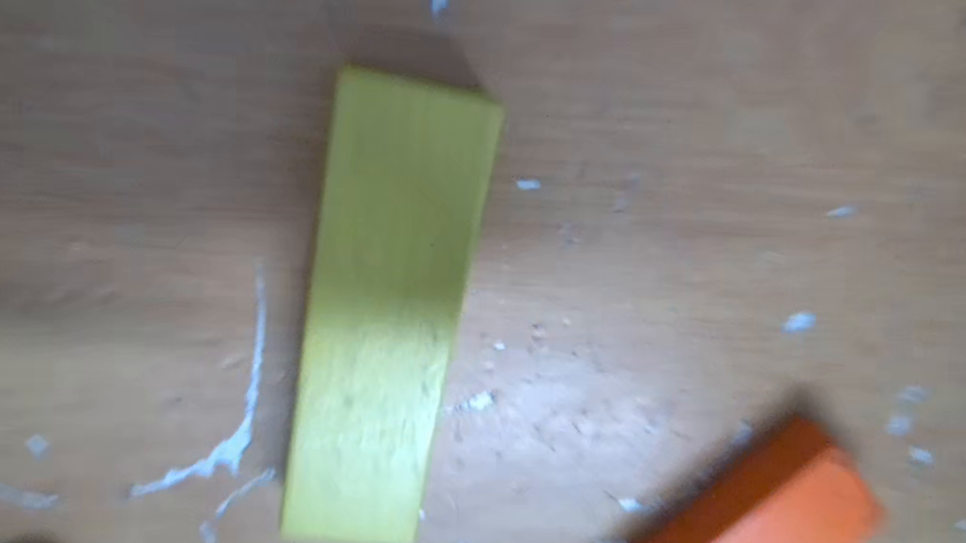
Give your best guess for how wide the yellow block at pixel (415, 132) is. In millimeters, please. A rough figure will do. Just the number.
28
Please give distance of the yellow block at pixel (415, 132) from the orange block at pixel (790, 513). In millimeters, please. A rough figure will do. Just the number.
122
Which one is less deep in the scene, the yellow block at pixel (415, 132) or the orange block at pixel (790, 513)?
yellow block
